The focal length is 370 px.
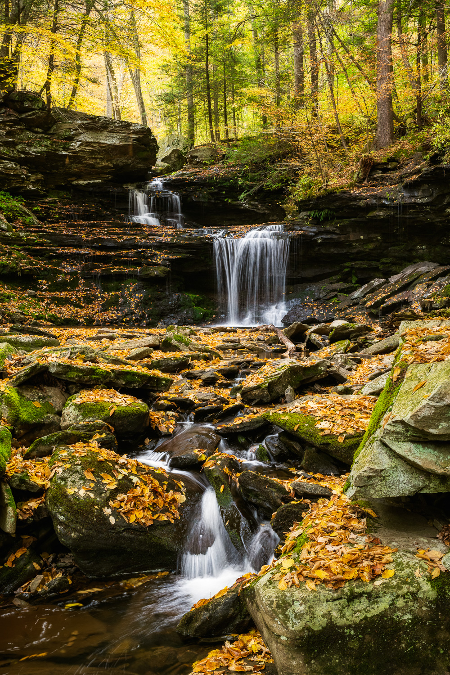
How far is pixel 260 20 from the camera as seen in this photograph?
52.7 feet

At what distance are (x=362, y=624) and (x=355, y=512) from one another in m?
0.84

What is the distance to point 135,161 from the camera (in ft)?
57.5

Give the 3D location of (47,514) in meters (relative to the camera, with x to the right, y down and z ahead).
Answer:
(-1.80, 1.79, 3.78)

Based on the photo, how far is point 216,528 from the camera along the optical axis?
4.05 meters

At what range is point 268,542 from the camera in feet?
12.0

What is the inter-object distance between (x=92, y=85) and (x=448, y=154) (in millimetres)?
29197

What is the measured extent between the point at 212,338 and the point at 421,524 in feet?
28.9

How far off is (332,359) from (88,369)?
4301mm

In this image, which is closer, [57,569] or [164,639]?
[164,639]

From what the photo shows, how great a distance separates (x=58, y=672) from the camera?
2668 mm

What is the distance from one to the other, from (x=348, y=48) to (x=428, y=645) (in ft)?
60.7

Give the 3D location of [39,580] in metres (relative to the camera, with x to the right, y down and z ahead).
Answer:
(-1.72, 2.26, 3.47)

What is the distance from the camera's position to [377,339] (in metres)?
8.52

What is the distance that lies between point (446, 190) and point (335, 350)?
765 centimetres

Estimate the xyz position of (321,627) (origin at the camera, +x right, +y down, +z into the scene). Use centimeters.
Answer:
(55, 165, 213)

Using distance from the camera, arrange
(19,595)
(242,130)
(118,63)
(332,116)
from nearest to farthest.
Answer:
1. (19,595)
2. (332,116)
3. (118,63)
4. (242,130)

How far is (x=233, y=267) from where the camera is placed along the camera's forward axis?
15422 mm

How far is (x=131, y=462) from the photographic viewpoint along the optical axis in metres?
4.37

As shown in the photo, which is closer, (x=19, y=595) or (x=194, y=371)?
(x=19, y=595)

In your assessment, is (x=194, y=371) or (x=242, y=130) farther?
(x=242, y=130)

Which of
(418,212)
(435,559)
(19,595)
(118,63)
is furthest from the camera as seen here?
(118,63)

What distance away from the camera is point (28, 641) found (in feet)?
9.62
